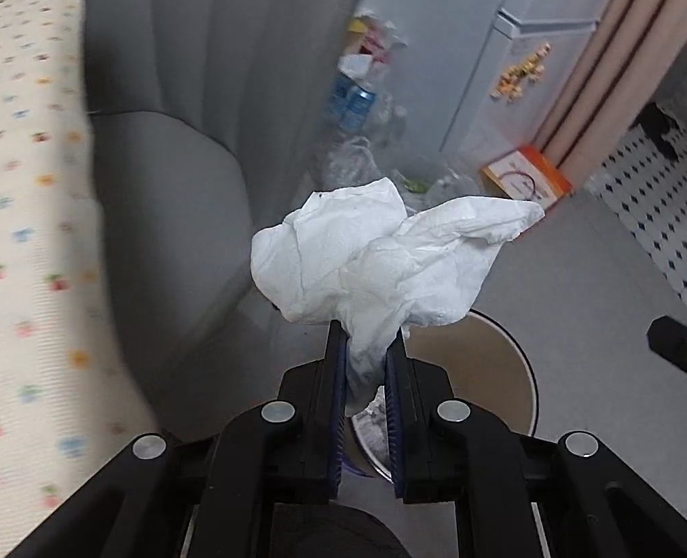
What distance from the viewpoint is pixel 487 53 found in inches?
29.32

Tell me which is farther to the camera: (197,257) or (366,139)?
(366,139)

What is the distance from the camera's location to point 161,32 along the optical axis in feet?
1.563

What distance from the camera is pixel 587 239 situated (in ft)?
3.928

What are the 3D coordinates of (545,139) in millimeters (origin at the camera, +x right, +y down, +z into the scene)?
(652, -436, 1179)

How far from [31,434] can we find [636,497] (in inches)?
6.30

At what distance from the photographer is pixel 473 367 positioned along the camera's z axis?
586mm

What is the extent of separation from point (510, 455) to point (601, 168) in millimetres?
1730

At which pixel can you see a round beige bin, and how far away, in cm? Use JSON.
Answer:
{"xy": [504, 368], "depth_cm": 52.9}

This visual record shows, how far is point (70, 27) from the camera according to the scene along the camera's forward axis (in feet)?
0.740

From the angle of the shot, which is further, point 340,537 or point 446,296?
point 340,537

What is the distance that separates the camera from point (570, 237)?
3.890 feet

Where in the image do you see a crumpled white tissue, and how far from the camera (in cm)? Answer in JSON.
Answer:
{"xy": [381, 261], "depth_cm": 11.5}

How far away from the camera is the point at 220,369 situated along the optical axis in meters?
0.852

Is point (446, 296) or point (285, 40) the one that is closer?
point (446, 296)

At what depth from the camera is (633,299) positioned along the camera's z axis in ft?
3.647

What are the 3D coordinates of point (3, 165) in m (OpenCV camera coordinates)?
(-0.165, -0.047, 0.146)

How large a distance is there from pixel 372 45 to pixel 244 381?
85.8 cm

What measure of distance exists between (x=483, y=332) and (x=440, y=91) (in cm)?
64.4
